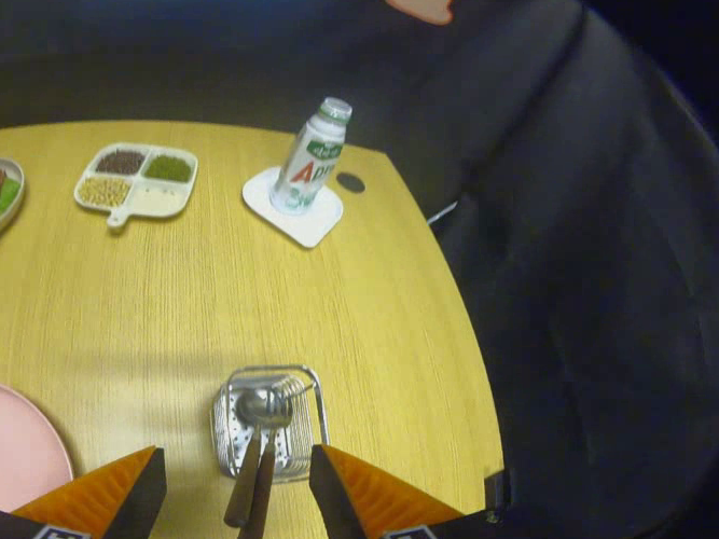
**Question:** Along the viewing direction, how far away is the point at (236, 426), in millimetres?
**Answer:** The scene depth at the point at (236, 426) is 269 millimeters.

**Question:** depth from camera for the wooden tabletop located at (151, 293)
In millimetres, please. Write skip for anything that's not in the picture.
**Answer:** The photo places the wooden tabletop located at (151, 293) at a depth of 342 millimeters.

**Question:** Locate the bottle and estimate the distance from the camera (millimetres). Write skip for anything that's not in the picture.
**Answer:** (310, 155), 430 millimeters

